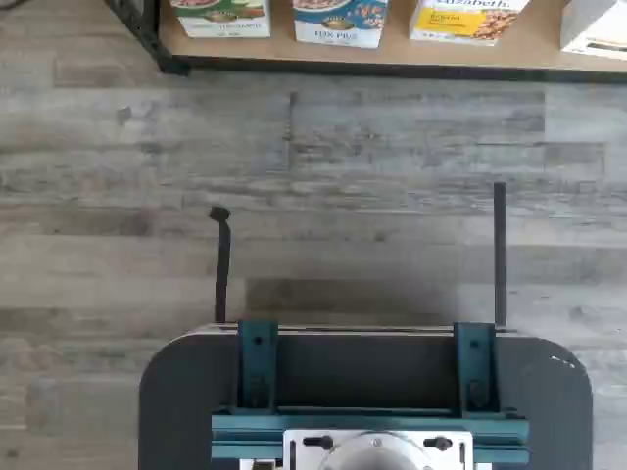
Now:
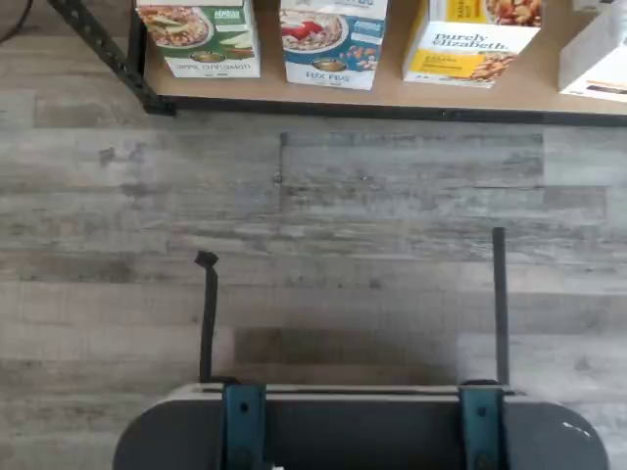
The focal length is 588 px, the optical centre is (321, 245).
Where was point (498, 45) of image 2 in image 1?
[500, 3]
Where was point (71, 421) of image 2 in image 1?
[95, 364]
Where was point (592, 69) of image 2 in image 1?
[592, 26]
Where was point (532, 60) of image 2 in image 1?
[535, 17]
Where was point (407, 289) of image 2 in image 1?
[410, 242]
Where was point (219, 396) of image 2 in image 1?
[235, 331]
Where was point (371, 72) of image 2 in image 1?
[378, 31]
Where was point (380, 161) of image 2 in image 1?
[386, 118]
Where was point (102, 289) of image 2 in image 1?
[122, 242]
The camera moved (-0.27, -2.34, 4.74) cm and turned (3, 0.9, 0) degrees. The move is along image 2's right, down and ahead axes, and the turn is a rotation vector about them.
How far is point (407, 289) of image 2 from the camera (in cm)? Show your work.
Match in image 1: (410, 242)
Lens distortion: small
With the camera's turn undone = (410, 242) rotated by (-3, -0.9, 0) degrees = (401, 273)
Parallax in y = 273 − 289 = -16 px
Pixels from centre = 273 − 245 = 28 px
Depth = (focal length × move down − pixels from centre × move ahead) / parallax = (588 × (-2.34) − 28 × 4.74) / (-16) = (-1375.92 − 132.72) / (-16) = -1508.64 / (-16) = 94.3 cm
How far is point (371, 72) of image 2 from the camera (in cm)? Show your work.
Match in image 1: (378, 31)
Lens distortion: small
With the camera's turn undone = (378, 31) rotated by (-3, -0.9, 0) degrees = (368, 66)
Parallax in y = 66 − 72 = -6 px, too small to triangulate
Depth by eye ≈ 81.1 cm
